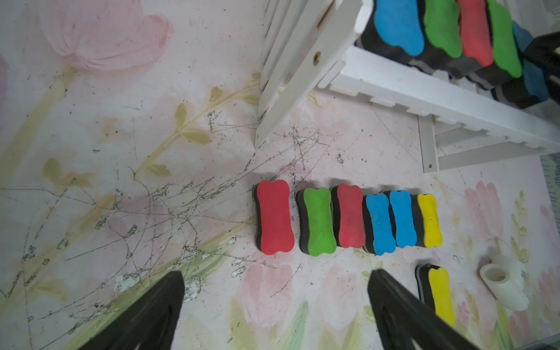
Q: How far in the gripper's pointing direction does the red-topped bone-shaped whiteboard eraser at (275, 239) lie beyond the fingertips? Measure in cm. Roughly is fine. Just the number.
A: 9
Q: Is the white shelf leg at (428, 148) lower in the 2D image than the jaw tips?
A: no
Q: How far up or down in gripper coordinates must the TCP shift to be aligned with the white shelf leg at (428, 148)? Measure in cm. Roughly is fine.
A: down by 3
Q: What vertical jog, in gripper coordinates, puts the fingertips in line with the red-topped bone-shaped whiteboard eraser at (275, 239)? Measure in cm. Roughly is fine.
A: down by 6
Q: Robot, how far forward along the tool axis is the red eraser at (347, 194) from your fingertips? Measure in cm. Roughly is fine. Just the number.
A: 14
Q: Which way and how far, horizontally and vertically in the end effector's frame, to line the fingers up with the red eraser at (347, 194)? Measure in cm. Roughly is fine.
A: right by 9 / down by 5
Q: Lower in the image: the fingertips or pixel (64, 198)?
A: the fingertips
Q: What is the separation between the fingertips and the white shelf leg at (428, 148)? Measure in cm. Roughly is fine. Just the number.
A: 35
